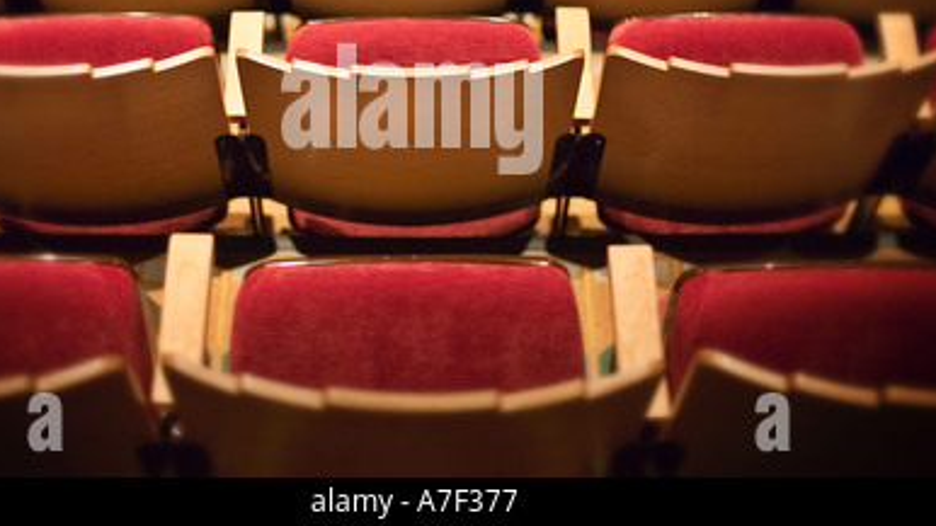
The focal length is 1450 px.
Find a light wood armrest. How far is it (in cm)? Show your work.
Pixel: (636, 316)
Opposite edges: (626, 246), (655, 418)
Apparent size = √((655 - 626)² + (418 - 246)²) = 174 px
Actual size ≈ 21.0 cm
Distance from the camera = focal length × actual size / apparent size = 1450 × 21.0 / 174 = 175.0 cm
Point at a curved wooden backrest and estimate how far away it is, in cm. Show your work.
Pixel: (408, 427)
Opposite edges: (185, 422), (636, 427)
Apparent size = √((636 - 185)² + (427 - 422)²) = 451 px
Actual size ≈ 47.7 cm
Distance from the camera = focal length × actual size / apparent size = 1450 × 47.7 / 451 = 153.4 cm
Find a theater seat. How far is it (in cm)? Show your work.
Pixel: (406, 374)
Opposite edges: (168, 369), (653, 379)
Apparent size = √((653 - 168)² + (379 - 369)²) = 485 px
Actual size ≈ 57.3 cm
Distance from the camera = focal length × actual size / apparent size = 1450 × 57.3 / 485 = 171.3 cm
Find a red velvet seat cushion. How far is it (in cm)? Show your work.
Pixel: (408, 326)
Opposite edges: (234, 323), (580, 330)
Apparent size = √((580 - 234)² + (330 - 323)²) = 346 px
Actual size ≈ 41.7 cm
Distance from the camera = focal length × actual size / apparent size = 1450 × 41.7 / 346 = 174.8 cm
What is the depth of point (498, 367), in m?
1.720
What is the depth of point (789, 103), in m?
1.814
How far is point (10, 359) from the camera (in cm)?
174.0
